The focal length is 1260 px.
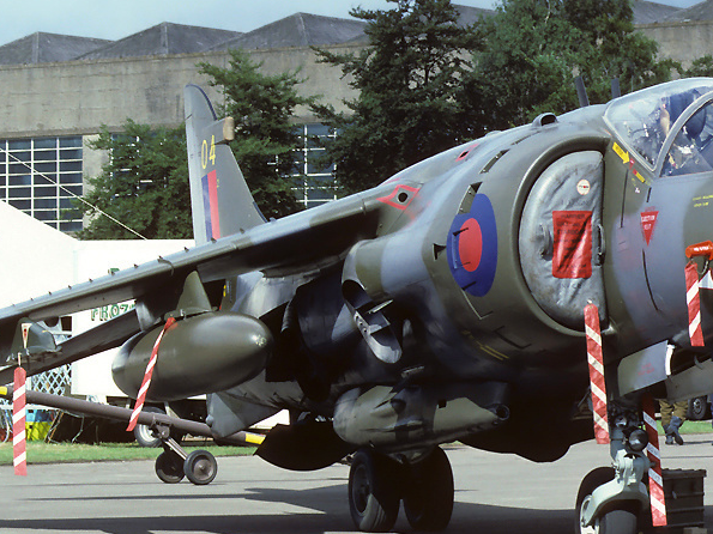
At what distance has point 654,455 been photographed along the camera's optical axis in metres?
8.73

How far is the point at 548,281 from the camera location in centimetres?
889

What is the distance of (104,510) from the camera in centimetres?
1431

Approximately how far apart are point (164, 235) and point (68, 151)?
1519 cm

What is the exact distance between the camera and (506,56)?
42124 millimetres

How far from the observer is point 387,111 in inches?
1513

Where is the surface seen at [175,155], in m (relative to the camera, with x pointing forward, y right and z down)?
(45.87, -6.51, -4.04)

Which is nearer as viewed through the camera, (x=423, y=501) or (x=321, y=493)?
(x=423, y=501)

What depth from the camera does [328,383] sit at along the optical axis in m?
11.8

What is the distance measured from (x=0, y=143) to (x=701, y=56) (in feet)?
102

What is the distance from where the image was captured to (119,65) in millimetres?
55770

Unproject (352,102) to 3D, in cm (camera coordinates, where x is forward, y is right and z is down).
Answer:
(4434, -12, -579)

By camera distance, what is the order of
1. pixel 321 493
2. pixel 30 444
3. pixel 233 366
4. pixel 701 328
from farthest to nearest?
pixel 30 444 → pixel 321 493 → pixel 233 366 → pixel 701 328

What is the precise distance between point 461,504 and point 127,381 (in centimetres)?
503

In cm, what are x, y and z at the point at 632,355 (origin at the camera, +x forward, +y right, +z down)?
(878, 195, 62)

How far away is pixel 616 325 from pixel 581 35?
47.4 m

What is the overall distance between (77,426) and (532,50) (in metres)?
23.9

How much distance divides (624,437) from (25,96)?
51.9 metres

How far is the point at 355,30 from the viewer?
69.4 m

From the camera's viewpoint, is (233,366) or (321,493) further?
(321,493)

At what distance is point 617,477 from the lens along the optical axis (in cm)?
864

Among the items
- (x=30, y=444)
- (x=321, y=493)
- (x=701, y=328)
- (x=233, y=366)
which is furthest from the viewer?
(x=30, y=444)
